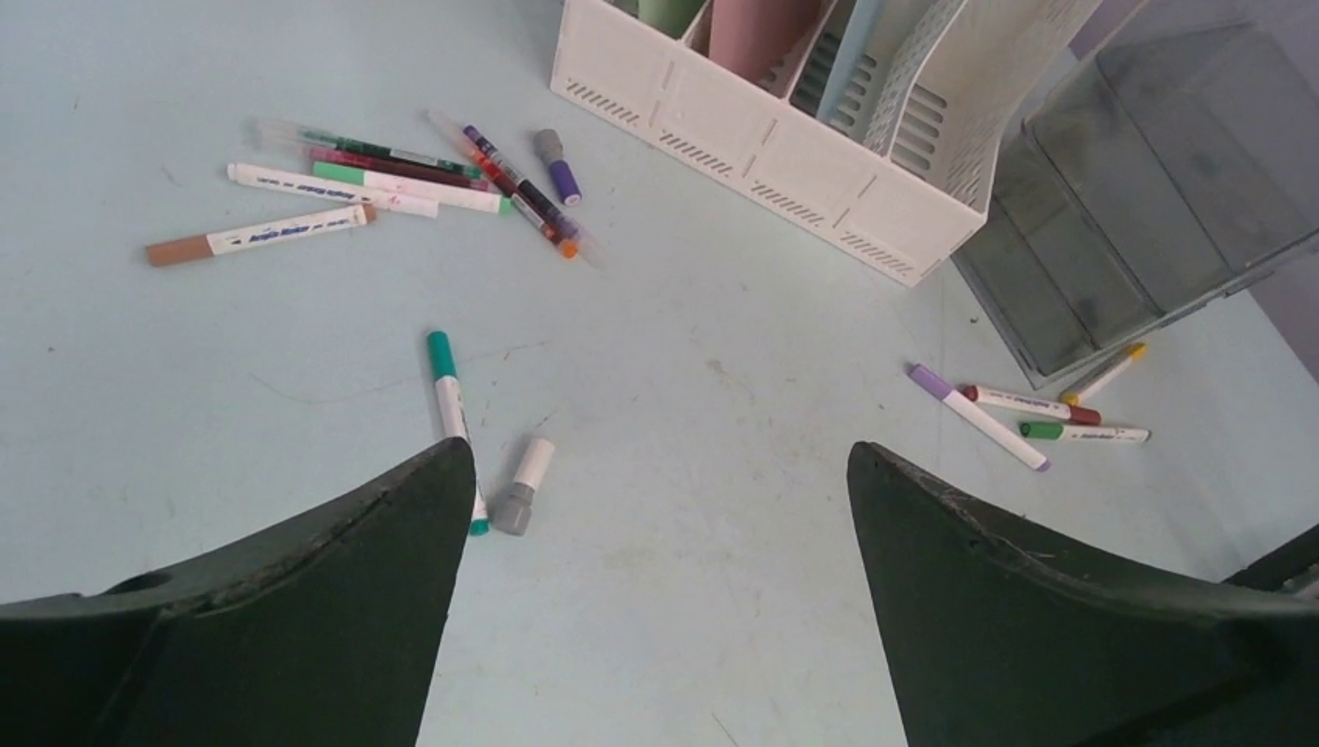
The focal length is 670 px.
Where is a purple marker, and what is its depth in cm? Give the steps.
Position in the image: (923, 374)
Edges: (911, 367), (1047, 469)
Size in pixels = √((1047 − 911)² + (469 − 367)²) = 170 px
Physical size ≈ 12.4 cm
Distance = focal length × physical size ÷ size in pixels = 670 × 12.4 ÷ 170 = 48.9 cm
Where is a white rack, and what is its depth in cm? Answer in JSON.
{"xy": [890, 201], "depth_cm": 47.8}
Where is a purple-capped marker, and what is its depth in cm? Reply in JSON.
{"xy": [546, 140], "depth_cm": 48.3}
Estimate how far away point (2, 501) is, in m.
0.312
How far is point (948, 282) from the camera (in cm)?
55.2
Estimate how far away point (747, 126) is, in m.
0.473
